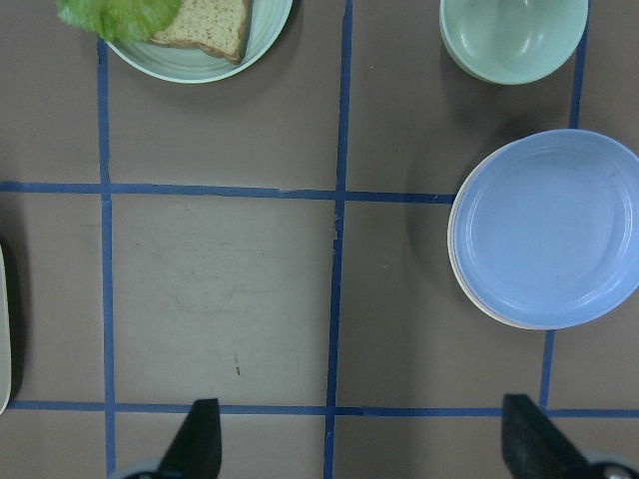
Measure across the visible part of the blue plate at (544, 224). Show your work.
True span ≈ 20.1 cm
Edges: (543, 133), (543, 328)
Apparent span = 328 − 133 = 195 px
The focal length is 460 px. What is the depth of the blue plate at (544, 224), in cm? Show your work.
Distance from the camera = focal length × true span ÷ apparent span = 460 × 20.1 ÷ 195 = 47.4 cm
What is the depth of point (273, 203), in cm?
48.5
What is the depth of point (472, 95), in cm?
47.9
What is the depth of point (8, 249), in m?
0.483
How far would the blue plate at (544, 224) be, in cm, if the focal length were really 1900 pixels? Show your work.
Distance from the camera = focal length × true span ÷ apparent span = 1900 × 20.1 ÷ 195 = 195.8 cm
